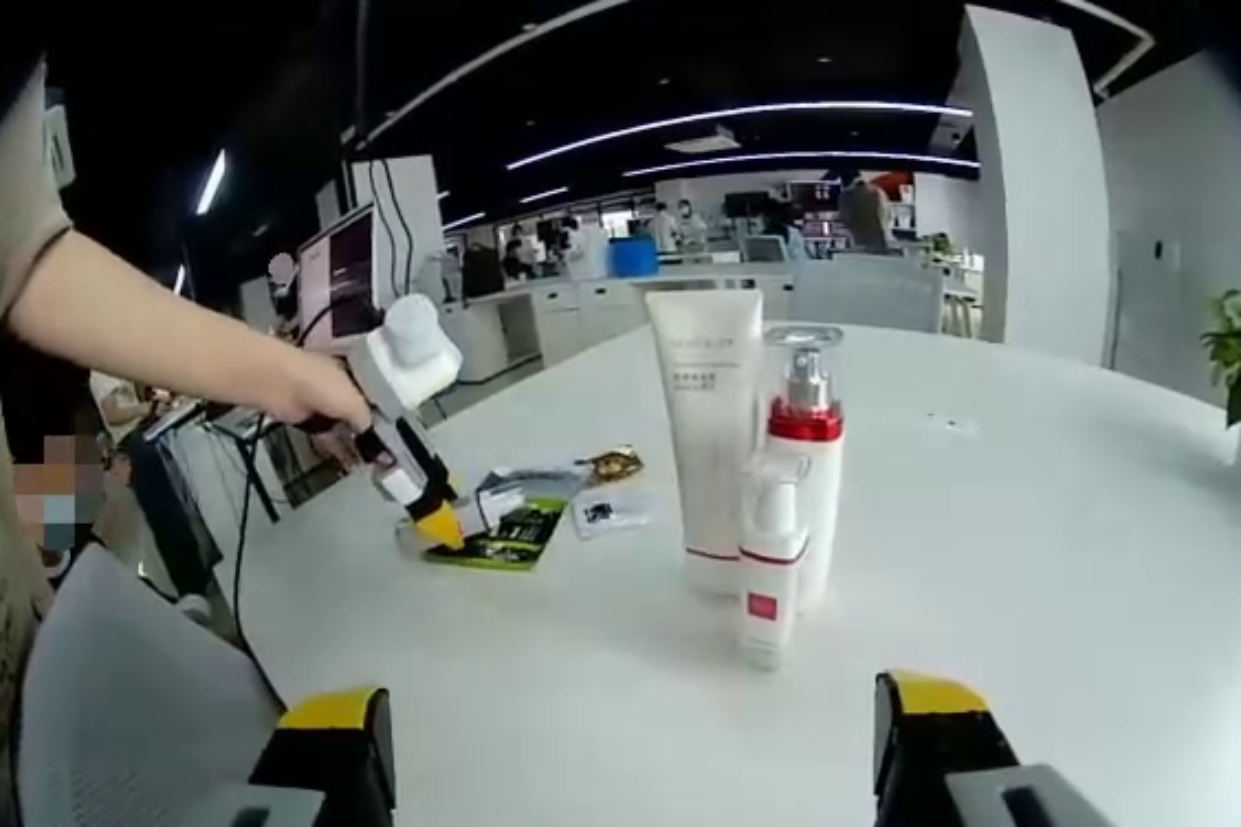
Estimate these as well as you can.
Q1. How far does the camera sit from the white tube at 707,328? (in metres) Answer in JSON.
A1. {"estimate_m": 0.220}

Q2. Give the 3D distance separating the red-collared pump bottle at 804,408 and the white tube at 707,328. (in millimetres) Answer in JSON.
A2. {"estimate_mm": 62}

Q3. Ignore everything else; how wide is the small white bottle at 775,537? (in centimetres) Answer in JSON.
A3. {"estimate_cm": 2.8}

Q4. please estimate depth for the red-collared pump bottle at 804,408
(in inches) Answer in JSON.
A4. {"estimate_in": 8.3}

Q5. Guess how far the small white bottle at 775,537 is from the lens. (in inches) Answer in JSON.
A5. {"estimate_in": 7.5}

